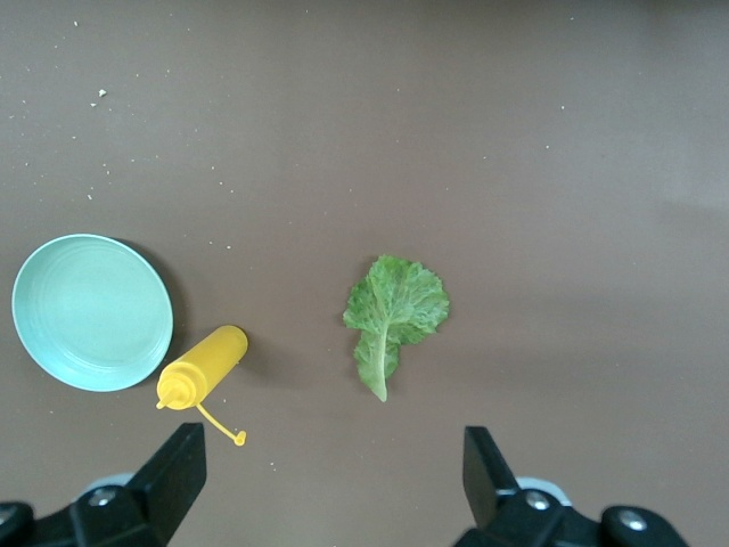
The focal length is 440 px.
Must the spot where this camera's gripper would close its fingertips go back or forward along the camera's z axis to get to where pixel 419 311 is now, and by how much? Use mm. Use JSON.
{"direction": "forward", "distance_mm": 364}

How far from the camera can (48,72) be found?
1.657ft

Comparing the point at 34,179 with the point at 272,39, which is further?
the point at 34,179

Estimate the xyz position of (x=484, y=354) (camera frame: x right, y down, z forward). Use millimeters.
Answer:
(147, 100, 554)

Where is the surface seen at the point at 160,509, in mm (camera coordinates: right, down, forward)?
(-56, 63, 117)

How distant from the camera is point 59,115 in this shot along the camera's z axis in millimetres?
513

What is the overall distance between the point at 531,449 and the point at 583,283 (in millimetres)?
228

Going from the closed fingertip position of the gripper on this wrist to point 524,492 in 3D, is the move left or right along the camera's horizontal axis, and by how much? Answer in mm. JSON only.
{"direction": "right", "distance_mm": 49}

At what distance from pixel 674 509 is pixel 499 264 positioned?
41.6 cm

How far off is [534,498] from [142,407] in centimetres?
59.5

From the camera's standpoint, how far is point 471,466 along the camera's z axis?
0.138m

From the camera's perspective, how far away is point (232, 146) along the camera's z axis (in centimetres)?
51.5

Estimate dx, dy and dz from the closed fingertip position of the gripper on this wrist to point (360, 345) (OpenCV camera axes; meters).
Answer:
(0.002, 0.026, 0.376)

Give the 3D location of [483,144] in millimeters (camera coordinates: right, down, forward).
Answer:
(134, -152, 508)

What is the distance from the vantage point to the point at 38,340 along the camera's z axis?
54.7 centimetres

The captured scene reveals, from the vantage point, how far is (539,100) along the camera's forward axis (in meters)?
0.498

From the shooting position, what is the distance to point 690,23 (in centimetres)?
48.1

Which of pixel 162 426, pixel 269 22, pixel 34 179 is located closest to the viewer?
pixel 269 22

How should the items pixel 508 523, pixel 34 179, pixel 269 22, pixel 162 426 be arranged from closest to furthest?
pixel 508 523 < pixel 269 22 < pixel 34 179 < pixel 162 426

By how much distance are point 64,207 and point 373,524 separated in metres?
0.573

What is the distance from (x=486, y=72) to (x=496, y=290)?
0.825 ft

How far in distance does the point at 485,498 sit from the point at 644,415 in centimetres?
56.1

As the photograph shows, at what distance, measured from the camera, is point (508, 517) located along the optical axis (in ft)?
0.323

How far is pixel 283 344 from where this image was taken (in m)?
0.558

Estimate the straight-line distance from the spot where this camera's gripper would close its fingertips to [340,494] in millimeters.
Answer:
492

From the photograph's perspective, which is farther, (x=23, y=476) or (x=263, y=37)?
(x=23, y=476)

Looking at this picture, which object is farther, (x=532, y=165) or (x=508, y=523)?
(x=532, y=165)
